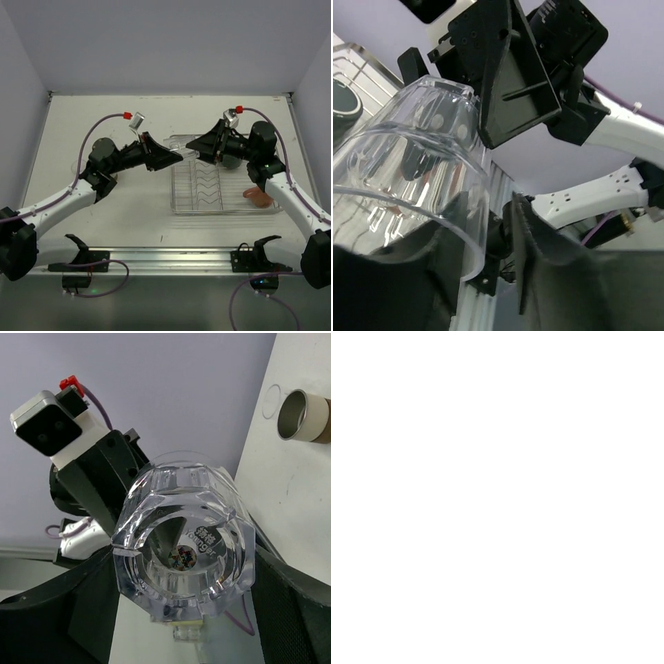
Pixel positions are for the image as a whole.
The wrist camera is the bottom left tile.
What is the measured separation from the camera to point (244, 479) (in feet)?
2.393

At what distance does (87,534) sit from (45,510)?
400mm

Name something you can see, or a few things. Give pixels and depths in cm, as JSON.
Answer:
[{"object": "tumbler", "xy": [186, 533], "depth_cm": 11.6}]

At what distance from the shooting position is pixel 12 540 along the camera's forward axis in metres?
0.887

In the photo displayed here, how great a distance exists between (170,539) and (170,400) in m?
0.672

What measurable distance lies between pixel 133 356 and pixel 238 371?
27.3cm

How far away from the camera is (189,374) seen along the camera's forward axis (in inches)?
27.60

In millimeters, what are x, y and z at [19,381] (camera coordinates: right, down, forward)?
(-345, -278, 669)

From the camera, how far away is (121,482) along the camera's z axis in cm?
22.8

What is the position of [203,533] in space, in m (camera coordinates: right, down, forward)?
(0.017, 0.015, 0.115)

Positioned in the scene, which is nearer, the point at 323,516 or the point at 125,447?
the point at 125,447

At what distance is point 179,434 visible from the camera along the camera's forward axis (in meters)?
0.777

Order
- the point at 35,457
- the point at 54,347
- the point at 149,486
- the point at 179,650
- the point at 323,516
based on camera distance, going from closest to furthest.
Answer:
1. the point at 149,486
2. the point at 323,516
3. the point at 54,347
4. the point at 35,457
5. the point at 179,650

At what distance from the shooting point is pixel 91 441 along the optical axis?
0.785 ft

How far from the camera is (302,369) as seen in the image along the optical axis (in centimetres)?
51.5

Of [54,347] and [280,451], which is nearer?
[280,451]

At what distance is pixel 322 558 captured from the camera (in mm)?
415

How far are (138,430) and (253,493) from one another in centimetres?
35.3
